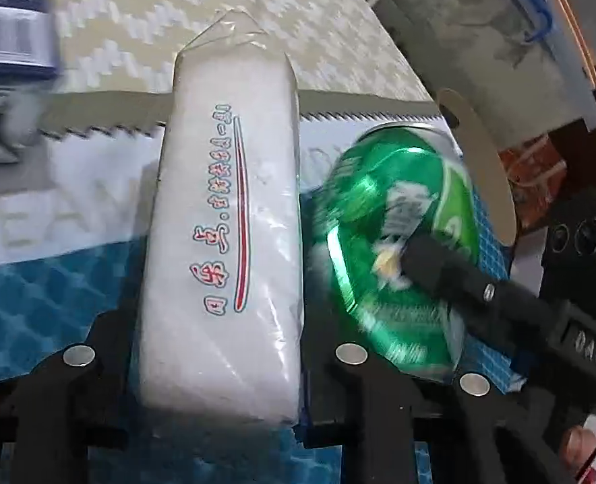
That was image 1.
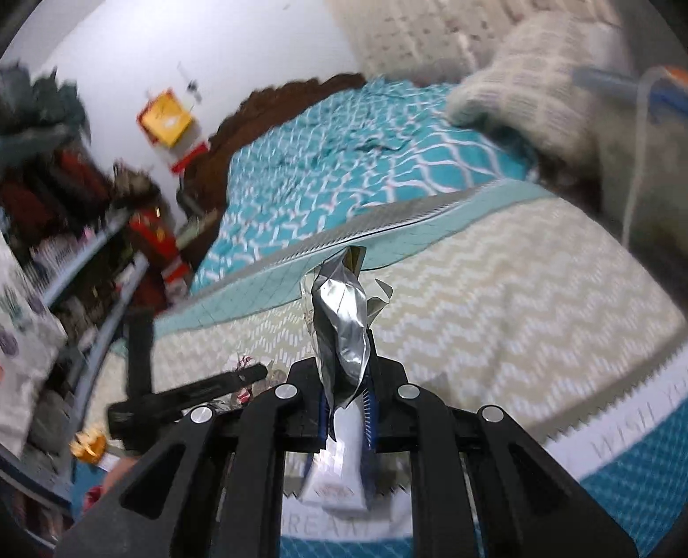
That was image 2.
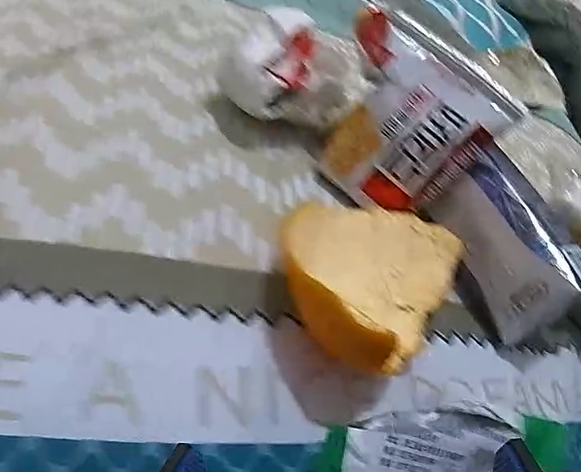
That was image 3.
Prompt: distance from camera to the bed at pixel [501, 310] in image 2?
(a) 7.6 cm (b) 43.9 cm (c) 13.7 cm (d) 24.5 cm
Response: d

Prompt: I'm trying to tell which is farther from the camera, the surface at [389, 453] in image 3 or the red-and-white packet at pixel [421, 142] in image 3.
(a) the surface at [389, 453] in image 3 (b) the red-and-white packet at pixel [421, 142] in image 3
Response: b

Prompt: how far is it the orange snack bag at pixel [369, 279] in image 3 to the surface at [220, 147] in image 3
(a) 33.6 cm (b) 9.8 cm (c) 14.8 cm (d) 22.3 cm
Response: b

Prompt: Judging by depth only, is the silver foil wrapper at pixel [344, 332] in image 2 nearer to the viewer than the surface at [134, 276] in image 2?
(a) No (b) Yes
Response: b

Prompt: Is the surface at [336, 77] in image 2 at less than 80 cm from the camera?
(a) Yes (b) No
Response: b

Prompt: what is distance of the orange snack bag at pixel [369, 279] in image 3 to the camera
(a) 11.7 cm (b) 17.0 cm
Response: b

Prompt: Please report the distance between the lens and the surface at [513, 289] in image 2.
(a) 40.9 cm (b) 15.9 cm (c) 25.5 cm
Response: c

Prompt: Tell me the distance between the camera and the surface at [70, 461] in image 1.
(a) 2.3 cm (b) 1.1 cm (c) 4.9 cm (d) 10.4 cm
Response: c

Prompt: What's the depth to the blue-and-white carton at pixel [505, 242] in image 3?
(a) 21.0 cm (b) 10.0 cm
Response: a

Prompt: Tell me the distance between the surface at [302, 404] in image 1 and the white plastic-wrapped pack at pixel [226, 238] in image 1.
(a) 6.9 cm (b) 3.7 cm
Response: b

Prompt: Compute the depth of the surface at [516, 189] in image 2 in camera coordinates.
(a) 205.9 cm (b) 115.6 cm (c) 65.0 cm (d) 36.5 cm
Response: d

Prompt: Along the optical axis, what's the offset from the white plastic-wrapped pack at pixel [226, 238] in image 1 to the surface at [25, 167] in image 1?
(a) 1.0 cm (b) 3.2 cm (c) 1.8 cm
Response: b

